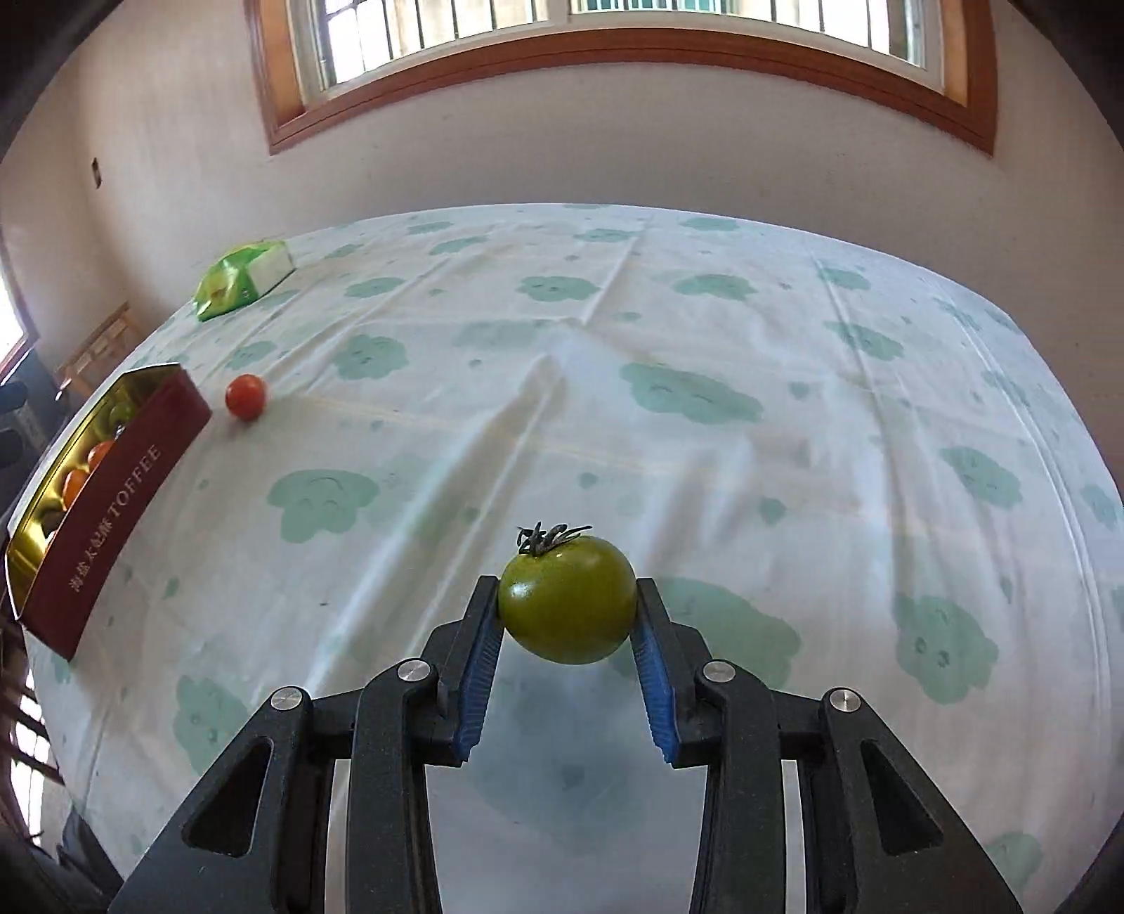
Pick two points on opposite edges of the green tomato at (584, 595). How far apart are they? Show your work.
Physical size ≈ 3.5 cm
Opposite edges: (498, 589), (637, 599)
Size in the image = √((637 - 498)² + (599 - 589)²) = 139 px
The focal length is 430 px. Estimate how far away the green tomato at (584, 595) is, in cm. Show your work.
Depth = focal length × physical size / size in the image = 430 × 3.5 / 139 = 10.8 cm
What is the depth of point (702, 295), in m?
0.281
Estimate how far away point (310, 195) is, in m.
0.776
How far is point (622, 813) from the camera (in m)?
0.096
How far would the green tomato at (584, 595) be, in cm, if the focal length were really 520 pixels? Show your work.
Depth = focal length × physical size / size in the image = 520 × 3.5 / 139 = 13.1 cm
